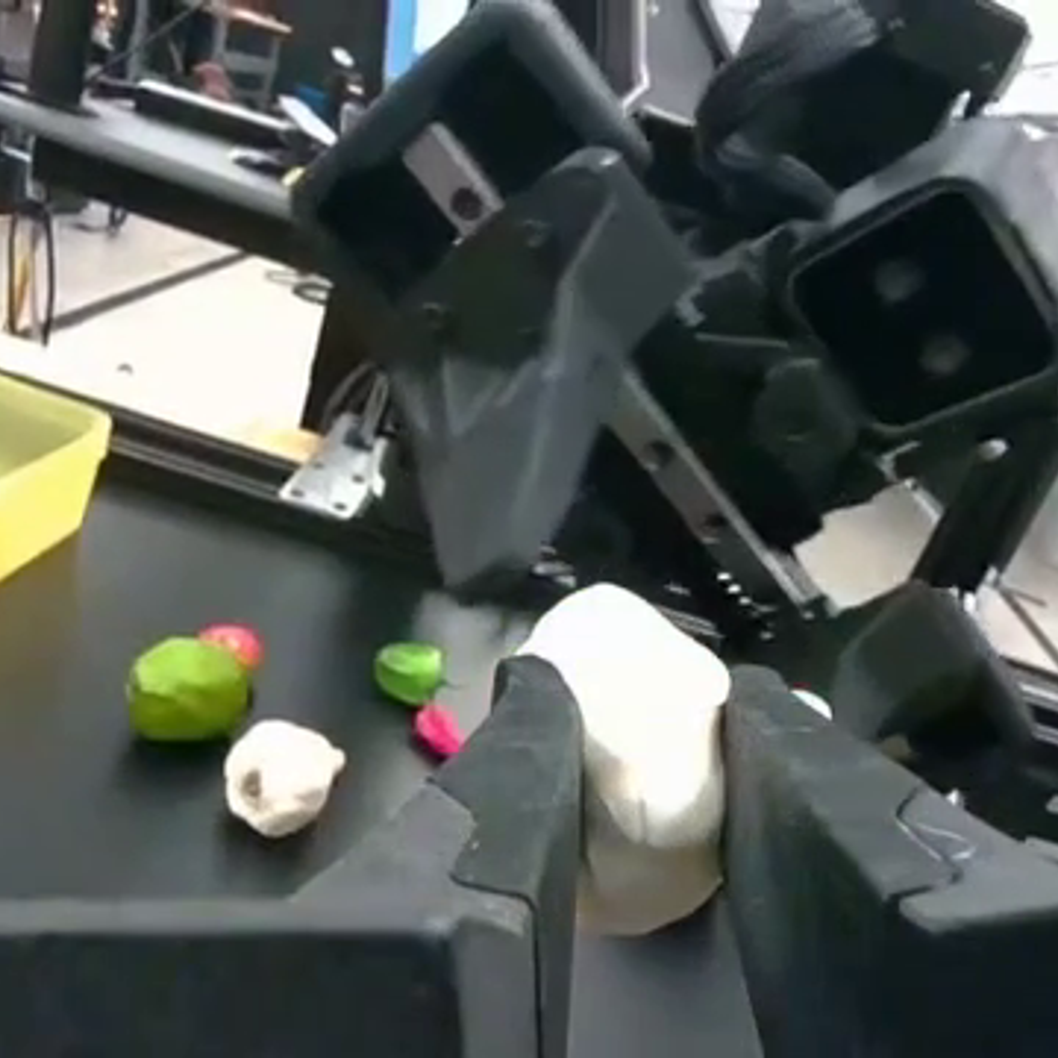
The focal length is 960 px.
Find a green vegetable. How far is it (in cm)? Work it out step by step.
Pixel: (189, 686)
Edge pixels: (127, 690), (248, 690)
Size in pixels = 248 - 127 = 121 px
Real size ≈ 4.9 cm
Distance from the camera = focal length · real size / size in pixels = 960 · 4.9 / 121 = 38.9 cm
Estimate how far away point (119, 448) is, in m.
0.623
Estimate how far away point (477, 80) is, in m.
0.167
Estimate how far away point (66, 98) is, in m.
0.918
